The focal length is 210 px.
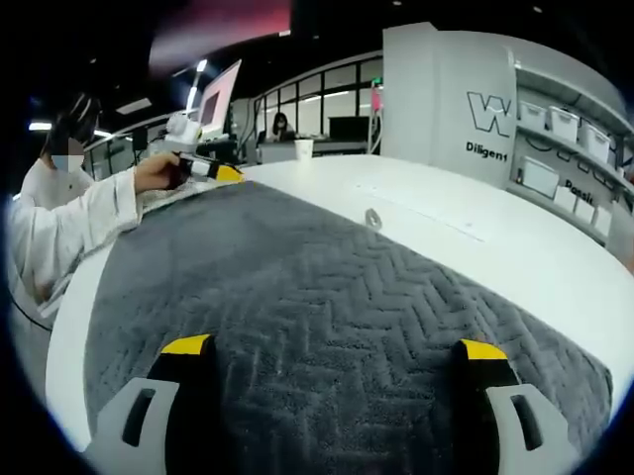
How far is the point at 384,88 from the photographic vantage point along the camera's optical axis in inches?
83.06

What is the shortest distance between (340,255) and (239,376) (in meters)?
0.135

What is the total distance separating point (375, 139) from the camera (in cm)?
241.1

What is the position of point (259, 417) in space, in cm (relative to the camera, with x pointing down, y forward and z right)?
(8.2, 7.2, -3.3)

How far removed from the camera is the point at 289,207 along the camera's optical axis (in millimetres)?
306

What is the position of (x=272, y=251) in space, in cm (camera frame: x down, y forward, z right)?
(0.5, 20.0, -5.3)

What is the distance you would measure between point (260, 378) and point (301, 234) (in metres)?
0.164

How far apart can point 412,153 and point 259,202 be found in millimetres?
2567

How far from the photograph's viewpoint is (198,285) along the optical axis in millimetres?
153

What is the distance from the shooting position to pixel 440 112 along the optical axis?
6.088ft

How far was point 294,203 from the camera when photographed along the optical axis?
1.062 feet

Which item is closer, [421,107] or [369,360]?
[369,360]

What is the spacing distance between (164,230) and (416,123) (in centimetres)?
274.6

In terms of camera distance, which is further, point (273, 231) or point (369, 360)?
point (273, 231)

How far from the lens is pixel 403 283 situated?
0.524 feet

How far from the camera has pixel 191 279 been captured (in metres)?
0.159

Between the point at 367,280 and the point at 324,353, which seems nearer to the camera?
the point at 324,353

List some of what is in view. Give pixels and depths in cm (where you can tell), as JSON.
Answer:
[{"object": "grey towel", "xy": [327, 297], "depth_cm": 14.8}, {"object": "white sleeve", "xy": [73, 223]}]
